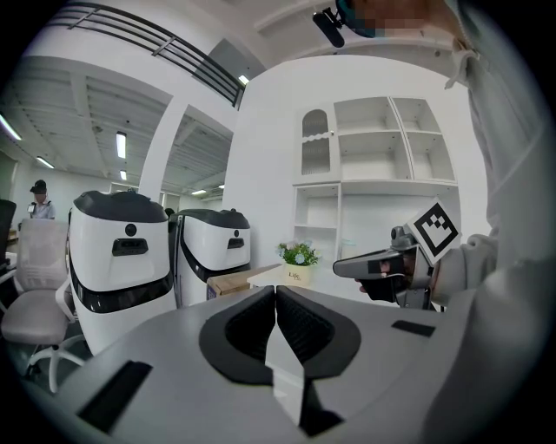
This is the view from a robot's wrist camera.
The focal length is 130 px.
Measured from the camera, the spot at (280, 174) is 115.6 cm away.
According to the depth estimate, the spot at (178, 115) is 99.6 cm from the camera.
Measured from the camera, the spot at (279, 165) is 116.7 cm away.
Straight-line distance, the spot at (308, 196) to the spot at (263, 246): 60.4 cm.
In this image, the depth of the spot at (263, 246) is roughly 119.8 cm.
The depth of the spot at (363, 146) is 72.7 cm.
